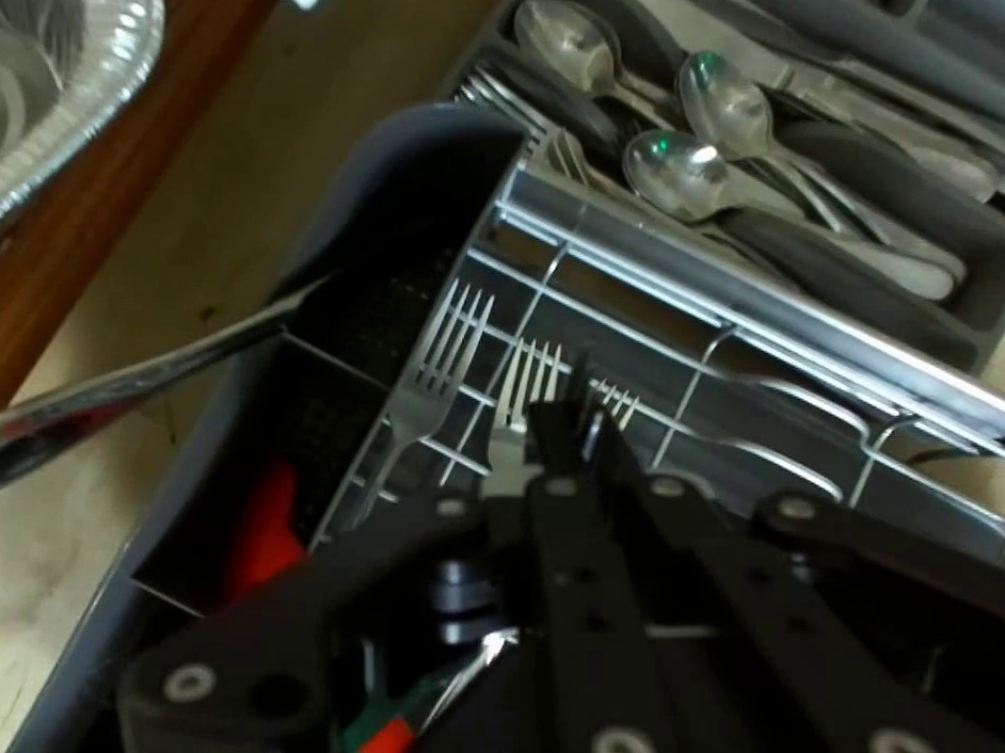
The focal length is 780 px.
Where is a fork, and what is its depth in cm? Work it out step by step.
Position in the image: (442, 356)
Opposite edges: (393, 393), (444, 419)
Span in the image = sqrt((444 - 393)^2 + (419 - 393)^2) = 57 px
Physical span: about 2.7 cm
Depth = focal length * physical span / span in the image = 780 * 2.7 / 57 = 36.9 cm
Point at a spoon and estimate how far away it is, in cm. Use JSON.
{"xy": [679, 173], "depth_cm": 41.4}
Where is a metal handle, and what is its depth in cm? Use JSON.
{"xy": [34, 420], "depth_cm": 19.4}
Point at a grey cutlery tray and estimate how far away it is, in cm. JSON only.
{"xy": [1001, 234], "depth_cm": 40.3}
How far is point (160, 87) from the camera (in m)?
0.34
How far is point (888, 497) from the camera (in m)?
0.38
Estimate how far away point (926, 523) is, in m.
0.38
